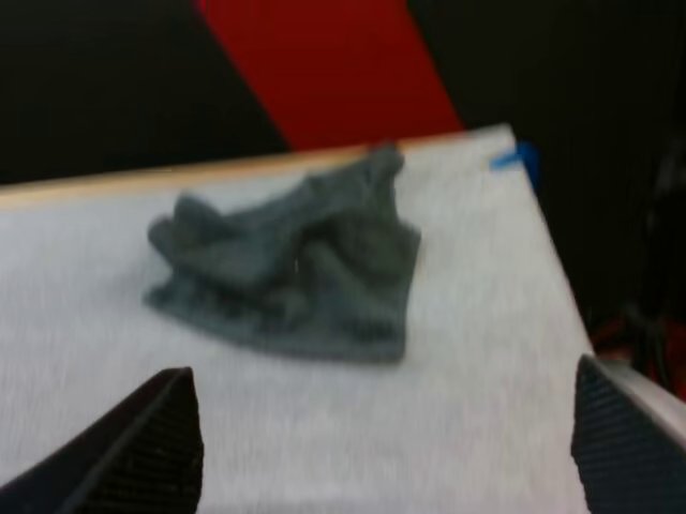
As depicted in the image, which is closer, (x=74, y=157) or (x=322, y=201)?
(x=322, y=201)

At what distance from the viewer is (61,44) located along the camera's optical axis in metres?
0.998

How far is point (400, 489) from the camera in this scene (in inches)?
17.80

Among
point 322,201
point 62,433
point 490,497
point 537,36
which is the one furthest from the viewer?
point 537,36

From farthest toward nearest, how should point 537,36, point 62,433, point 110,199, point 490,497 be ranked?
point 537,36, point 110,199, point 62,433, point 490,497

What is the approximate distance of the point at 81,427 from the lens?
1.747 feet

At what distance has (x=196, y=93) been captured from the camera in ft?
3.494

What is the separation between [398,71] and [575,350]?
0.645m

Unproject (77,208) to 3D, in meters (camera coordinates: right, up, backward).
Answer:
(-0.334, 0.072, -0.805)

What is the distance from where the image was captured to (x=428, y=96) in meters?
1.067

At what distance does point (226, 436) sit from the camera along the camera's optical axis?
50.6 cm

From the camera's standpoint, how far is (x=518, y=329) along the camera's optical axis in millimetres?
551

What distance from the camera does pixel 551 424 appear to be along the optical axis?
0.477 meters

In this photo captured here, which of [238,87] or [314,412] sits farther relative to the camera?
[238,87]

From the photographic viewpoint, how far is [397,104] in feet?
3.540

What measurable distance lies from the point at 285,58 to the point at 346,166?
347 mm

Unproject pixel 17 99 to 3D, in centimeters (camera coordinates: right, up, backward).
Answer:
(-52.9, 26.7, -104.5)

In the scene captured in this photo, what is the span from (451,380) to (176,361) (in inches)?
9.47

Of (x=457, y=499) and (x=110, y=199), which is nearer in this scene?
(x=457, y=499)

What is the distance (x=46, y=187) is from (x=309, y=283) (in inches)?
17.98

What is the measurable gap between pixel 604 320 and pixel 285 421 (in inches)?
32.63

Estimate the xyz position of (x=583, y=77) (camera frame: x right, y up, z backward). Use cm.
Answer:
(36.6, 29.9, -103.6)

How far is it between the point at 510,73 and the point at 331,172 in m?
0.427
